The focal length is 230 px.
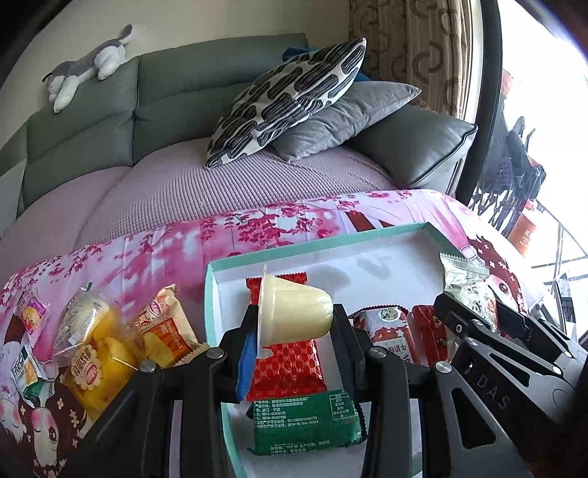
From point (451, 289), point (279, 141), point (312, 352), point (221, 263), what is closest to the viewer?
point (451, 289)

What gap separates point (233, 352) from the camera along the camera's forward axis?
0.255 feet

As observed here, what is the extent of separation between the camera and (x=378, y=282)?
22.9 cm

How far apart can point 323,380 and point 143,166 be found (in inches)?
27.21

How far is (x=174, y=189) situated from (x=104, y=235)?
0.16 m

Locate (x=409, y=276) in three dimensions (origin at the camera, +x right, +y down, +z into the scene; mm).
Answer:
(133, 26, 235)

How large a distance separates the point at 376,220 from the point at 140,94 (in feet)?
3.34

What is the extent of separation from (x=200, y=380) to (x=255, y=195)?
0.33 metres

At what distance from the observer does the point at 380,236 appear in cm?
25.7

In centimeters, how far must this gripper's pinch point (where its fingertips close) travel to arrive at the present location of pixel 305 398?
5.9

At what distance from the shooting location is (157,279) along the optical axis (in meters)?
0.22

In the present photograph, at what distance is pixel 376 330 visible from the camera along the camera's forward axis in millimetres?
160

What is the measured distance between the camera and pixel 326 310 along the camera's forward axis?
107 mm

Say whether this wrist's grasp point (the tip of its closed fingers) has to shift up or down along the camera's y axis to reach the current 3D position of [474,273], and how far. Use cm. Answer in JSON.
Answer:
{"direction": "up", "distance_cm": 1.9}

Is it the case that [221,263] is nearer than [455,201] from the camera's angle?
Yes

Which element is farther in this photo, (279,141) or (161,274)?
(279,141)

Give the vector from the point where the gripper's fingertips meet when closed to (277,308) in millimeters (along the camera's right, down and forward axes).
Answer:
(-7, -11, -33)

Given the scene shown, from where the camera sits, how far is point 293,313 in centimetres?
10.0

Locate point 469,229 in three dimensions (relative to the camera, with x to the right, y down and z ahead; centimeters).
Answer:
(30.9, -4.1, 30.7)

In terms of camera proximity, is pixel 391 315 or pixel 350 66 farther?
pixel 350 66

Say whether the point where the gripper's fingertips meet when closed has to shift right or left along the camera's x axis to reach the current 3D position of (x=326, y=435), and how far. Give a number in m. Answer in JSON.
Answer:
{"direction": "right", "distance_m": 0.020}

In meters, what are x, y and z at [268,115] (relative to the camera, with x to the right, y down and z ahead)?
(-0.048, -0.268, 0.379)

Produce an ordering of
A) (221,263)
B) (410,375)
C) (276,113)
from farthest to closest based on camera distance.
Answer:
1. (276,113)
2. (221,263)
3. (410,375)

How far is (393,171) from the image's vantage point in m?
0.45

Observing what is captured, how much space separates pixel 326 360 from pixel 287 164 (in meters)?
0.38

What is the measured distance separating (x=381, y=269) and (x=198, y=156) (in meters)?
0.48

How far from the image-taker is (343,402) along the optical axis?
0.12m
